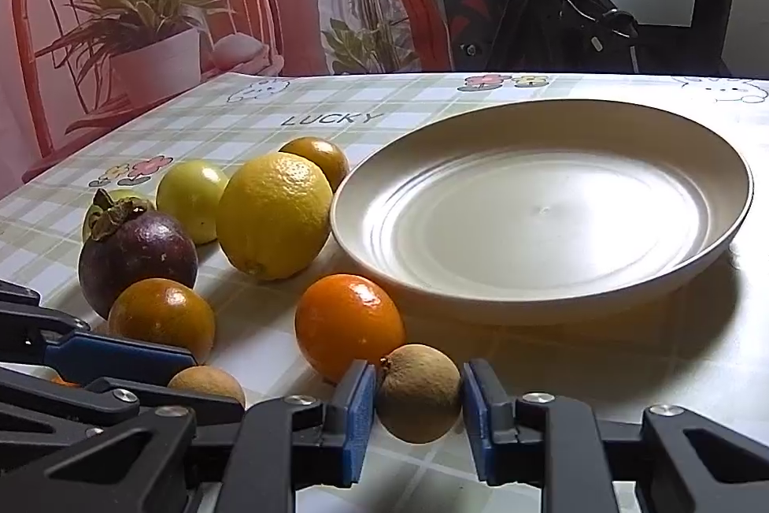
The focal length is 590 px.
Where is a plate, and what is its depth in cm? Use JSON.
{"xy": [538, 211], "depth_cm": 28.1}
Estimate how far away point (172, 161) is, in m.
0.47
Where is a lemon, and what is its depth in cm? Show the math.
Position in the image: (276, 204)
Opposite edges: (246, 273), (303, 158)
Apparent size = sqrt((303 - 246)**2 + (273 - 158)**2) = 128 px
Actual size ~ 5.9 cm
Depth = focal length * actual size / apparent size = 590 * 5.9 / 128 = 27.2 cm
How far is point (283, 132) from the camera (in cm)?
47.0
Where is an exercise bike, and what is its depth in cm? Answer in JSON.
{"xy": [521, 5], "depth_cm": 117.3}
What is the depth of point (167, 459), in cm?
7.4
